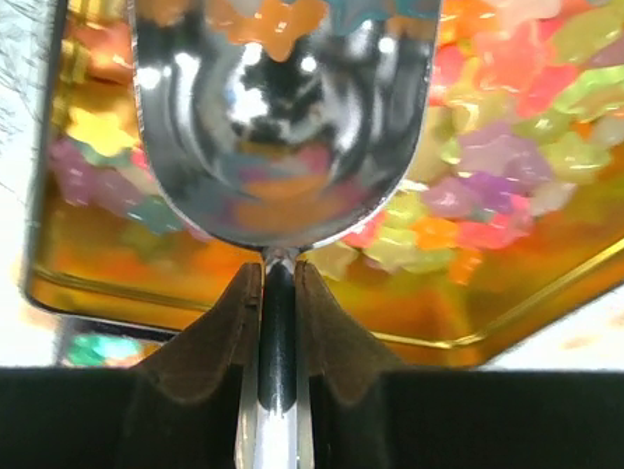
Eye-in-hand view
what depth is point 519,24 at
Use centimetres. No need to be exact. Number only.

15

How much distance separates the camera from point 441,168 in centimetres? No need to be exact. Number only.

19

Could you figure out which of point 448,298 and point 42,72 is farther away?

point 448,298

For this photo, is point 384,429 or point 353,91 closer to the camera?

point 384,429

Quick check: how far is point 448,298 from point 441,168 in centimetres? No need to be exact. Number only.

7

